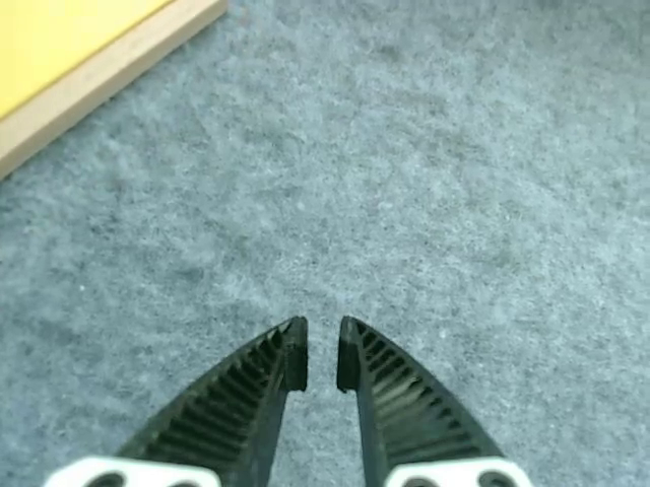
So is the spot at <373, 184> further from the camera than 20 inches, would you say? no
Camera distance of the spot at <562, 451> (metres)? approximately 0.161 metres
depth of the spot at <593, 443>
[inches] approximately 6.5 inches
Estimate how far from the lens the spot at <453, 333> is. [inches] approximately 6.4 inches
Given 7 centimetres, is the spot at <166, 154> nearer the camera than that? no
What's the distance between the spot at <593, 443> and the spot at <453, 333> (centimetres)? approximately 6.5 centimetres
